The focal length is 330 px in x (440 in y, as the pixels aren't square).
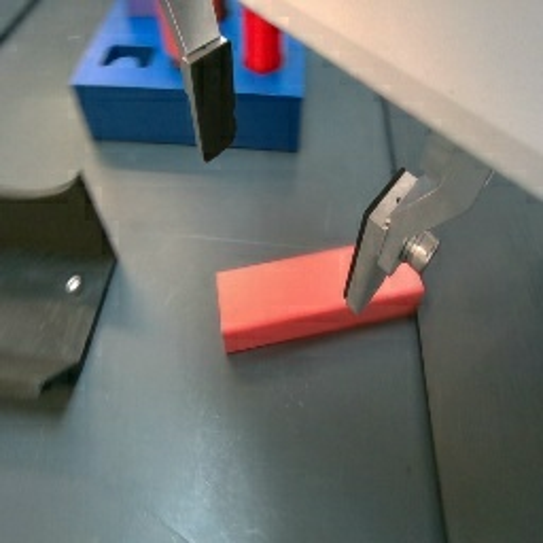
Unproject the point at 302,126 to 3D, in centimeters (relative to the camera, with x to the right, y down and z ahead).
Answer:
(4.1, -12.2, 36.9)

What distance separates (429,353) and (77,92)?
0.36 m

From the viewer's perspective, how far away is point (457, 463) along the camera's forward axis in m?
0.20

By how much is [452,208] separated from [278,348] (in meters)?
0.17

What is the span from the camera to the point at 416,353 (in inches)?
9.77

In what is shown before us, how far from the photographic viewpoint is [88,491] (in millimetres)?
207

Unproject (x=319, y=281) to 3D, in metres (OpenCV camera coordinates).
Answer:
(0.040, 0.005, 0.246)

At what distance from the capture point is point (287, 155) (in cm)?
34.6

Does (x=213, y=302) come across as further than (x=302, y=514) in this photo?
Yes

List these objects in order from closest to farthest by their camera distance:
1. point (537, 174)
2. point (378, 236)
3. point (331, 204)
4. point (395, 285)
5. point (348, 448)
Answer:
point (537, 174), point (378, 236), point (348, 448), point (395, 285), point (331, 204)

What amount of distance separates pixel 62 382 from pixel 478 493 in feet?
0.90

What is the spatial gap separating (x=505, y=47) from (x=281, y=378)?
0.675ft

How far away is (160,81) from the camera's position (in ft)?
1.05

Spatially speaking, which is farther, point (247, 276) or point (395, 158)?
point (395, 158)

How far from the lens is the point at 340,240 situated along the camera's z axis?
0.30 m

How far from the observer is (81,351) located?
242mm

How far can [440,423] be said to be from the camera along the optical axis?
0.21m

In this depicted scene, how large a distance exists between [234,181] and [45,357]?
19.5 centimetres

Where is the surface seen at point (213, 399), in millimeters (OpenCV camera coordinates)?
(-37, 68, 233)

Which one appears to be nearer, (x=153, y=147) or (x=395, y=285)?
(x=395, y=285)

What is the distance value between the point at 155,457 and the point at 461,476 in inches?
7.44

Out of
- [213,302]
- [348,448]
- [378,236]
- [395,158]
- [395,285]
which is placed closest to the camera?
[378,236]

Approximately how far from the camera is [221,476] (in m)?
0.21
